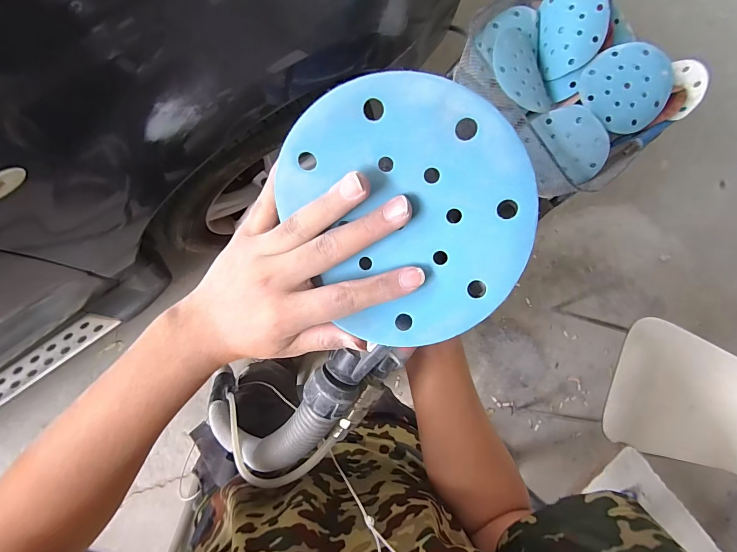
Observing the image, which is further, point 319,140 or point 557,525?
point 557,525

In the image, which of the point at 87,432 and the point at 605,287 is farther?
the point at 605,287

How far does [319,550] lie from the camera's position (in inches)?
10.88

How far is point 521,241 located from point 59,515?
34.5cm

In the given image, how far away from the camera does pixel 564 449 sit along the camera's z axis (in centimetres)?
141.7

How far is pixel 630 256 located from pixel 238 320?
1738 mm

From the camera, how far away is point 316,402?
27.6 centimetres

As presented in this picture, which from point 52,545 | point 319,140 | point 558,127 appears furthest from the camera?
point 558,127

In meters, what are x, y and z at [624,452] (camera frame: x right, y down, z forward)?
(0.497, 0.343, 0.695)

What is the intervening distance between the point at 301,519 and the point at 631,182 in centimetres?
175.4

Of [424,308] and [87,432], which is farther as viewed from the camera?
[87,432]

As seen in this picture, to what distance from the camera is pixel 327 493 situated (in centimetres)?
34.6

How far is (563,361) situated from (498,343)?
266 millimetres

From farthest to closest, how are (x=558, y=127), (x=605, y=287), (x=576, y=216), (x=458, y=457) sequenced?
(x=605, y=287)
(x=576, y=216)
(x=558, y=127)
(x=458, y=457)

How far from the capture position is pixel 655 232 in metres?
1.48

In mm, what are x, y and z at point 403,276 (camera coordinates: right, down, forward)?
(21, 0, 214)

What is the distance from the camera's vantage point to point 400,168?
0.665ft

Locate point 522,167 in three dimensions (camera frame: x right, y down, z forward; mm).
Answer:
(77, -54, 187)

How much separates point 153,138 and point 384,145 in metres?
0.48

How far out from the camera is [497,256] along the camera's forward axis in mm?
205

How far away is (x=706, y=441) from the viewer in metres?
1.07

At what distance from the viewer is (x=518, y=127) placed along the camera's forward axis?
65.9 centimetres

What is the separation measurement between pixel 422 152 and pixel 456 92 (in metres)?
0.03
